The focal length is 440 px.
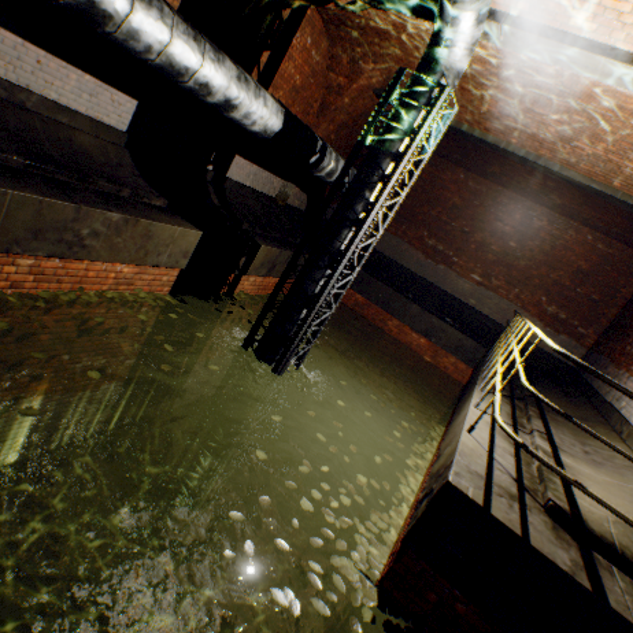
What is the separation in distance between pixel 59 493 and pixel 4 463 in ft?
3.34

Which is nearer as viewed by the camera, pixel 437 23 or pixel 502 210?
pixel 437 23

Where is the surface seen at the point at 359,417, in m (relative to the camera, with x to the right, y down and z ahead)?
(1.32, 3.21, 14.48)

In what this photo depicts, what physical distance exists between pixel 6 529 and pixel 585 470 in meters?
7.72

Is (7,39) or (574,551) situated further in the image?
(7,39)

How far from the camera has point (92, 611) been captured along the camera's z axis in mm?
6122

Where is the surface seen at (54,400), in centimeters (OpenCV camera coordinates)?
(-397, 126, 636)

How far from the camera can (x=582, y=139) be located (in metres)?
8.59

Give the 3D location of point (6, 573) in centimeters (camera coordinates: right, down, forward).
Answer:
(-418, 344, 570)

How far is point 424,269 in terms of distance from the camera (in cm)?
1574

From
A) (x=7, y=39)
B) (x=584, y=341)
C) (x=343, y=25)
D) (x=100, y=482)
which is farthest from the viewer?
(x=584, y=341)

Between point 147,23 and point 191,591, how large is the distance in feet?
26.0

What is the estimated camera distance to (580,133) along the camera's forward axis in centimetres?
848

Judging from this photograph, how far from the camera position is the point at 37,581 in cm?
593

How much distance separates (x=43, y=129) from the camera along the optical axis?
18.6ft

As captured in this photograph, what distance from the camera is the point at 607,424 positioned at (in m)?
8.24

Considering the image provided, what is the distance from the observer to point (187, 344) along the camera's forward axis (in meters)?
8.62

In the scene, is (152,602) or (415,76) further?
(152,602)

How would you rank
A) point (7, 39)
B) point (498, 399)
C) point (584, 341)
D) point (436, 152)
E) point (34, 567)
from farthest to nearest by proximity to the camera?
1. point (436, 152)
2. point (584, 341)
3. point (34, 567)
4. point (7, 39)
5. point (498, 399)

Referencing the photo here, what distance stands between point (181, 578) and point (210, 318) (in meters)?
4.56

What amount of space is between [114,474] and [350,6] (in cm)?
957

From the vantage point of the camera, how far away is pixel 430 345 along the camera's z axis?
13557 mm

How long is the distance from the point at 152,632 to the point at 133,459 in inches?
116
